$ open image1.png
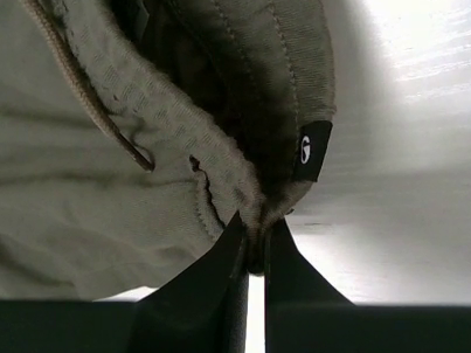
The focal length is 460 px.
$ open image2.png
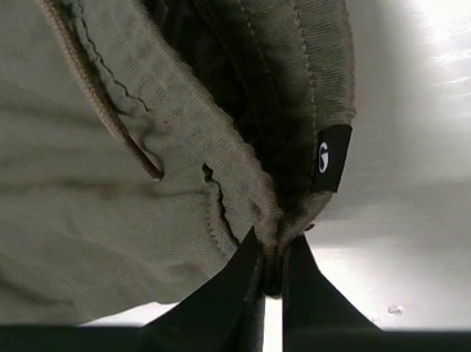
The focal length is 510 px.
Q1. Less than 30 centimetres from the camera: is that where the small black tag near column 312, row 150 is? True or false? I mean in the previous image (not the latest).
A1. true

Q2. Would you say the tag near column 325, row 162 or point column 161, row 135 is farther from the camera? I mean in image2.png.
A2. point column 161, row 135

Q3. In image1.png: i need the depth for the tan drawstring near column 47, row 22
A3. 18.5 centimetres

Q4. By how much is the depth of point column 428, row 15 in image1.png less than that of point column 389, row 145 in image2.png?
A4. 4.8 centimetres

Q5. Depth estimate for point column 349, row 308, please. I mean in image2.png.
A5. 8.6 centimetres

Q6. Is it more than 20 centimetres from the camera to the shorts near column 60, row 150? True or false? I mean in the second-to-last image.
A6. true

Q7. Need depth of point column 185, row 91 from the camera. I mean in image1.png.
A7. 16.9 centimetres

